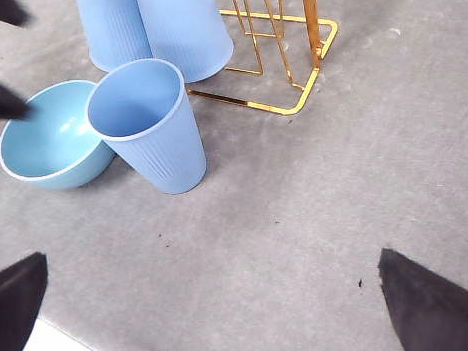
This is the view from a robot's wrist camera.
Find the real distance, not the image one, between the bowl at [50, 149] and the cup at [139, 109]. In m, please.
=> 0.142 m
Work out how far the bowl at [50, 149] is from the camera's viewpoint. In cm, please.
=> 47.6 cm
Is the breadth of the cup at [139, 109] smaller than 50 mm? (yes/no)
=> No
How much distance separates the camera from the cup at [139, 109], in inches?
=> 15.4 in
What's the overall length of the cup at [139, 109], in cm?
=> 11.6 cm
